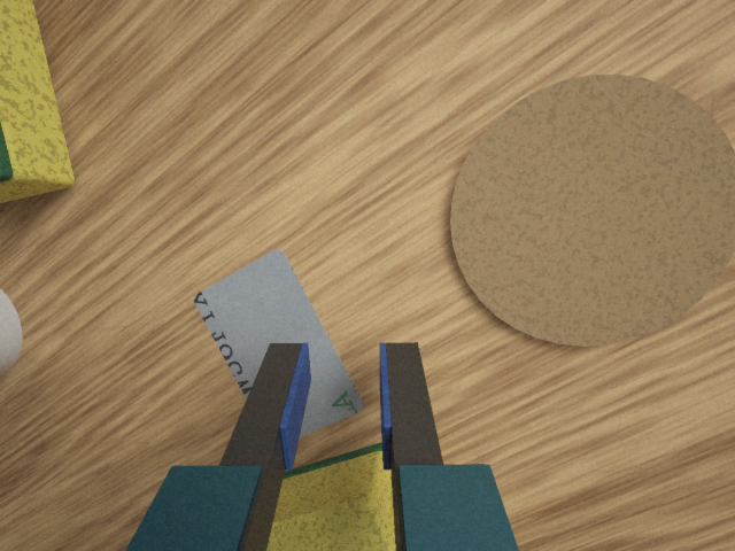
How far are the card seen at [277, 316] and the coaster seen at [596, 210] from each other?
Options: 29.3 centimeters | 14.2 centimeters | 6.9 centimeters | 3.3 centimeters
14.2 centimeters
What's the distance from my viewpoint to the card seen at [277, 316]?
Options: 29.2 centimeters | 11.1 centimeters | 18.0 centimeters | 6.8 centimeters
18.0 centimeters
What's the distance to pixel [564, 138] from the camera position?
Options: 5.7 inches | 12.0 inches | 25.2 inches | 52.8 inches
5.7 inches
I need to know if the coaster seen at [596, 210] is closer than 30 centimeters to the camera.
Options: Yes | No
Yes
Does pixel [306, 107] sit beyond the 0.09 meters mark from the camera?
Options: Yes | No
Yes
